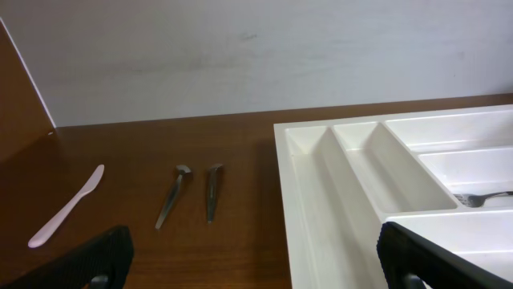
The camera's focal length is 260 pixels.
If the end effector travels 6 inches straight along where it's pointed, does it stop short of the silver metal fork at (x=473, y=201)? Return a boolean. true
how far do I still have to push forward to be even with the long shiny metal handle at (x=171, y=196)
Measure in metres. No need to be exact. roughly 0.24 metres
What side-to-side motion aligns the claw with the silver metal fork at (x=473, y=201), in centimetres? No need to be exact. 27 centimetres to the right
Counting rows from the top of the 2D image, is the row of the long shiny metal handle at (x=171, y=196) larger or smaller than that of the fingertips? smaller
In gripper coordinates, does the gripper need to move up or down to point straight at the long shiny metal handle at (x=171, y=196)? down
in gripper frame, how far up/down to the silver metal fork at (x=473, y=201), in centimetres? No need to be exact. 13 centimetres down
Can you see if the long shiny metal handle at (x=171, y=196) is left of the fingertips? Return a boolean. true
